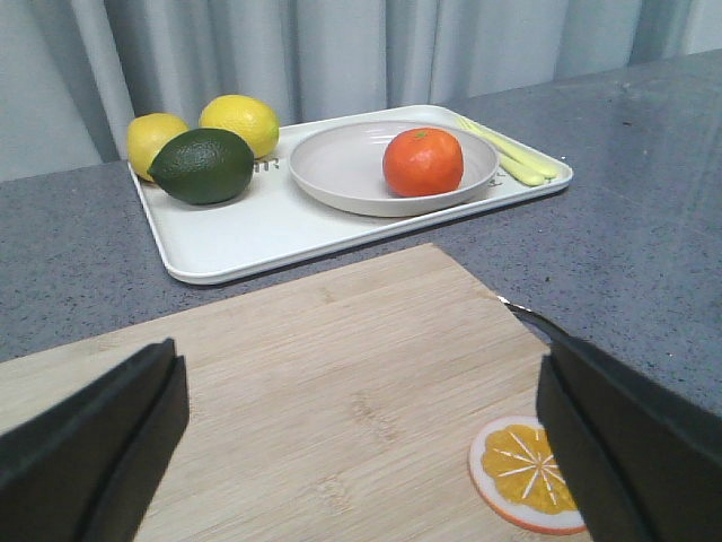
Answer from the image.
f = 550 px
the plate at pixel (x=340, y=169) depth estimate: 56.1 cm
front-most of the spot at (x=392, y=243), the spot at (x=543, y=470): The spot at (x=543, y=470)
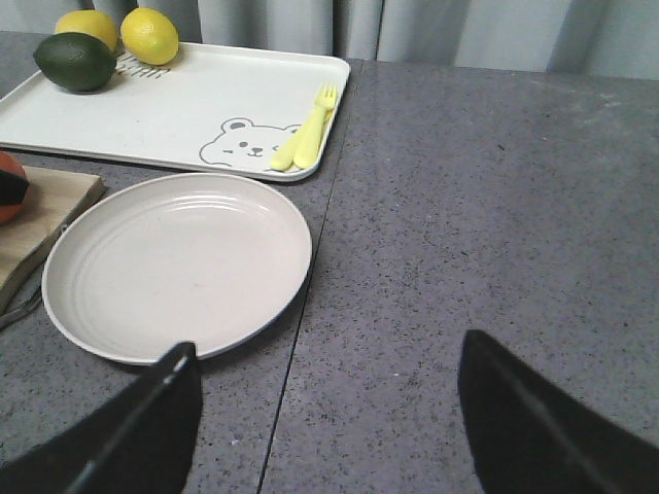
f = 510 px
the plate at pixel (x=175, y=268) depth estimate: 41.2 cm
